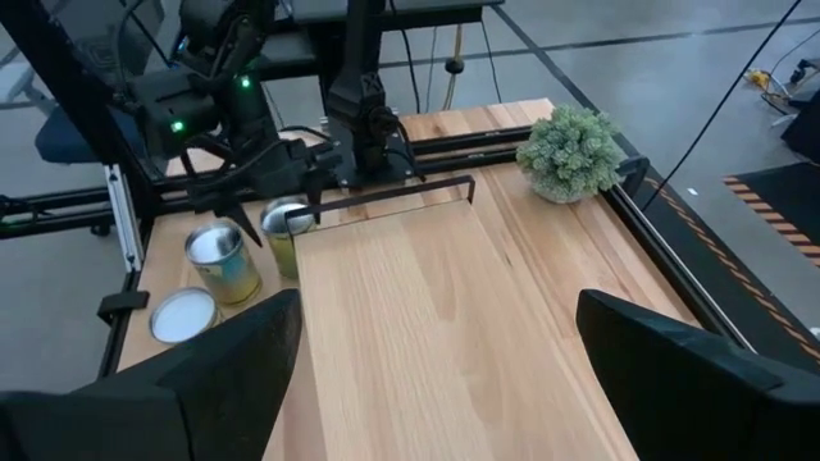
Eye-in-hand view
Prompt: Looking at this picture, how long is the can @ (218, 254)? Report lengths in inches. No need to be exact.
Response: About 4 in

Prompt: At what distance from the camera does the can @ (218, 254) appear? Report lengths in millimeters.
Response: About 491 mm

